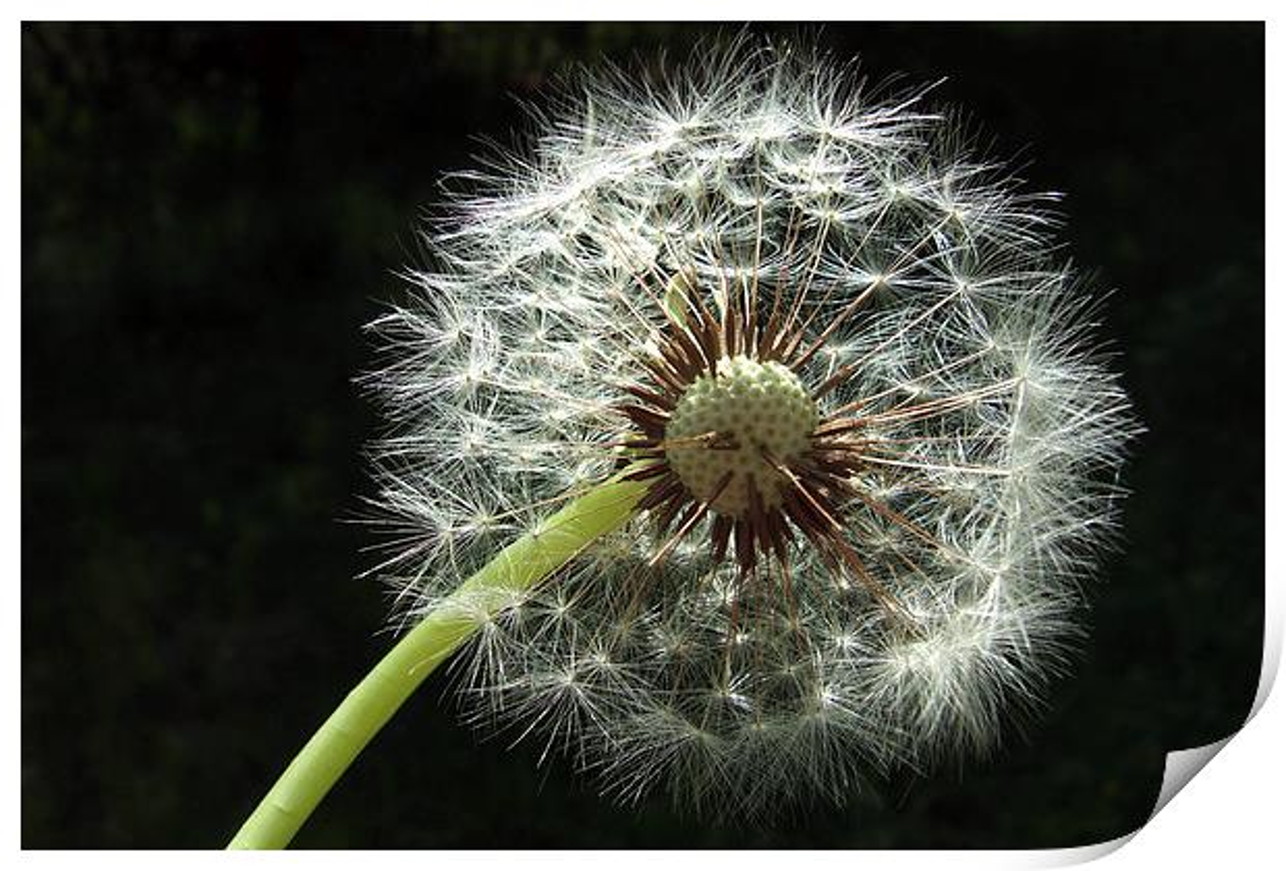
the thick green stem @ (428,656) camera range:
17.1 centimeters.
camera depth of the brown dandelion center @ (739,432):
16.7 centimeters.
